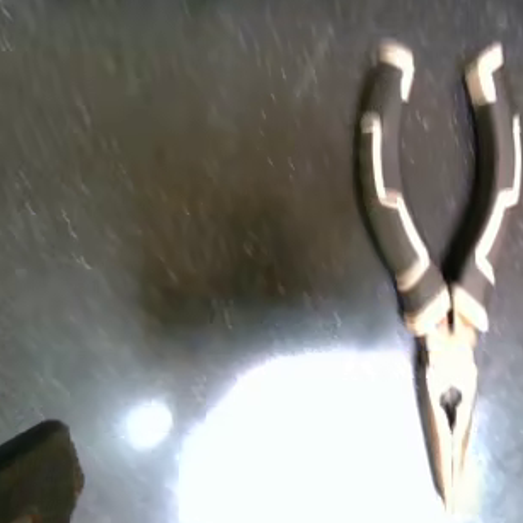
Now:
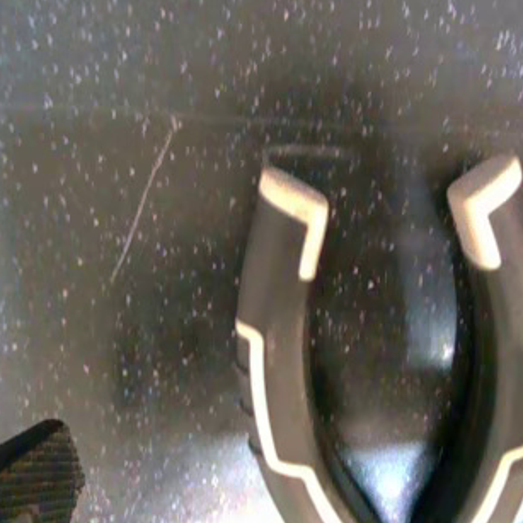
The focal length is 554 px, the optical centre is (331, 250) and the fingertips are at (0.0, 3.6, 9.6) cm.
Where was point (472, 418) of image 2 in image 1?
[480, 196]
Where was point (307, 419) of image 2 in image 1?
[399, 178]
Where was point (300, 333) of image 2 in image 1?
[398, 129]
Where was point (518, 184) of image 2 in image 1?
[502, 62]
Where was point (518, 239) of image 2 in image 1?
[502, 92]
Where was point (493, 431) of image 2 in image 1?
[493, 190]
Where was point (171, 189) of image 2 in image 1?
[325, 66]
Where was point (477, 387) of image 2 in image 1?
[482, 180]
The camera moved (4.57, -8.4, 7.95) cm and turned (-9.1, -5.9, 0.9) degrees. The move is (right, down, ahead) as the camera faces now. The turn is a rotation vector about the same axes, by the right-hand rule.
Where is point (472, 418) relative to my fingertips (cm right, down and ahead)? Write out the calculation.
Same point in image 1: (480, 196)
Lens distortion: small
Without the rotation = (480, 196) rotated by (9.1, 5.9, -0.9) degrees = (547, 98)
Disparity in y = 98 - 418 = -320 px
Pixels from centre = 98 - 250 = -152 px
Depth = (focal length * move down - pixels from centre * move ahead) / disparity = (554 * (-8.4) - (-152) * 7.95) / (-320) = (-4653.6 - (-1208.4)) / (-320) = -3445.2 / (-320) = 10.8 cm
Right of the camera = (x - centre x) * depth / focal length = (472 - 331) * 10.8 / 554 = 2.7 cm
Down from the camera = (y - centre y) * depth / focal length = (418 - 250) * 10.8 / 554 = 3.3 cm
Offset = (right, down, depth) - fingertips = (2.7, 3.3, 10.8) - (0.0, 3.6, 9.6) = (2.7, -0.3, 1.2) cm
Is that point where the fingertips would close? maybe
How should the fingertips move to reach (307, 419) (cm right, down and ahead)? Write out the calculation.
Same point in image 1: (399, 178)
Lens distortion: small
Without the rotation = (399, 178) rotated by (9.1, 5.9, -0.9) degrees = (459, 82)
Disparity in y = 82 - 419 = -337 px
Pixels from centre = 82 - 250 = -168 px
Depth = (focal length * move down - pixels from centre * move ahead) / disparity = (554 * (-8.4) - (-168) * 7.95) / (-337) = (-4653.6 - (-1335.6)) / (-337) = -3318 / (-337) = 9.8 cm
Right of the camera = (x - centre x) * depth / focal length = (307 - 331) * 9.8 / 554 = -0.4 cm
Down from the camera = (y - centre y) * depth / focal length = (419 - 250) * 9.8 / 554 = 3.0 cm
Offset = (right, down, depth) - fingertips = (-0.4, 3.0, 9.8) - (0.0, 3.6, 9.6) = (-0.4, -0.6, 0.2) cm
Is that point where the fingertips would close? yes
